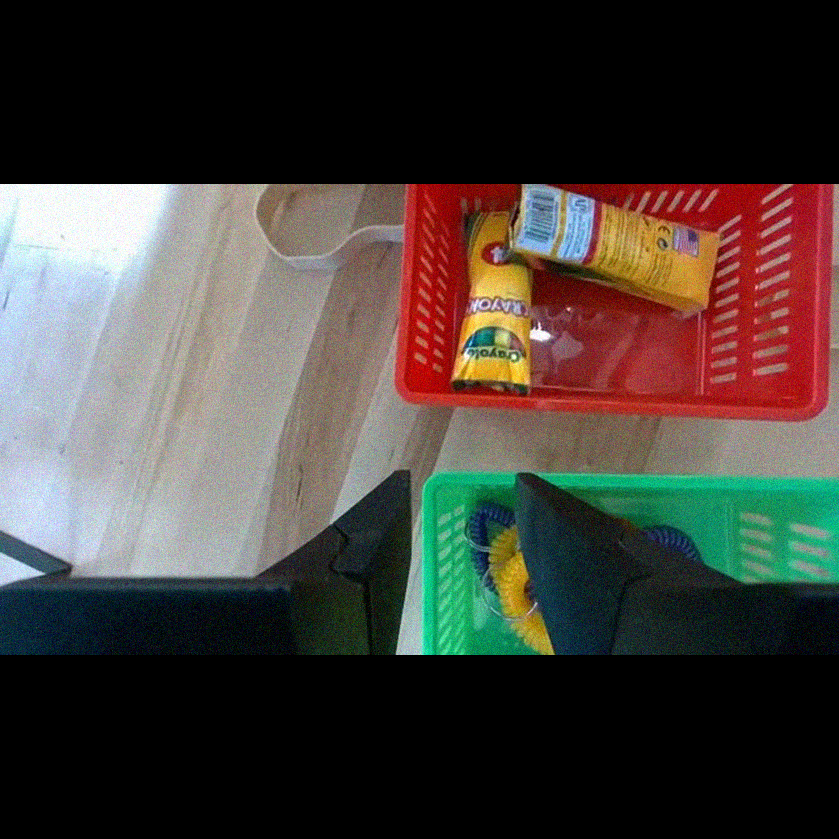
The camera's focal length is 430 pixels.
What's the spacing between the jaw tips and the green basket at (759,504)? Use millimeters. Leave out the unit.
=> 149
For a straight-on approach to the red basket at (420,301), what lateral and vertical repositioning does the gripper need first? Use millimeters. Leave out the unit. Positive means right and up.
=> -11, +42
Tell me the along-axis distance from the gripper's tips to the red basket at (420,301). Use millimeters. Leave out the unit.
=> 92
